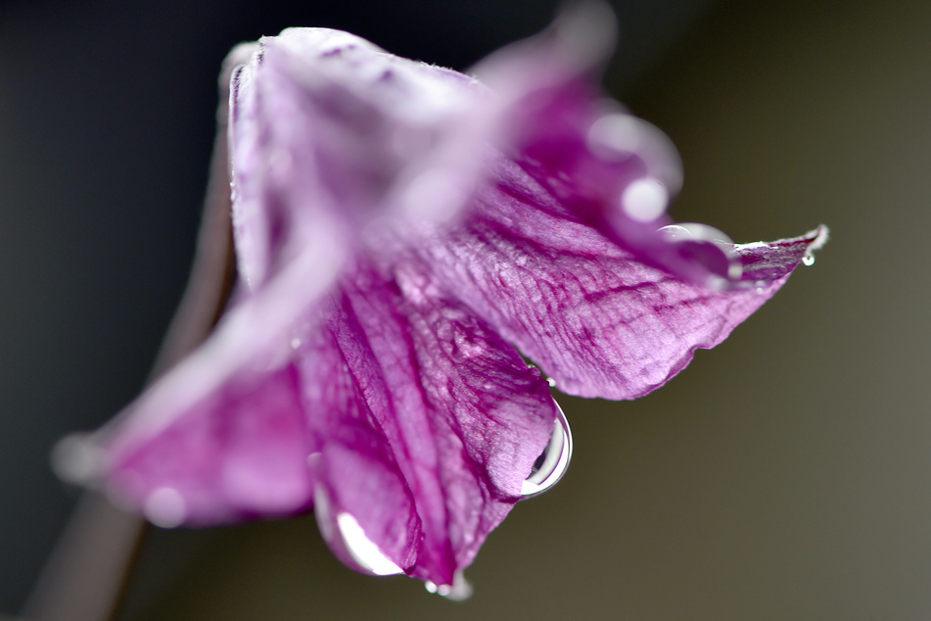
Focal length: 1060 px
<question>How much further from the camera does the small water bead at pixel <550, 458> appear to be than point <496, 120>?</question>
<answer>The small water bead at pixel <550, 458> is 2.3 centimeters farther back.</answer>
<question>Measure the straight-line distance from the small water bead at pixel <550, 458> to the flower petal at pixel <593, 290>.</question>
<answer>Close to 1.1 centimeters.</answer>
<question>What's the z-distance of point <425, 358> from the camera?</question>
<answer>Roughly 5.8 centimeters from the viewpoint.</answer>
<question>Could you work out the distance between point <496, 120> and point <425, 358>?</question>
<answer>About 2.1 centimeters.</answer>
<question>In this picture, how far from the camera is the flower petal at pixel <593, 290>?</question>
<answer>Depth: 5.9 centimeters.</answer>
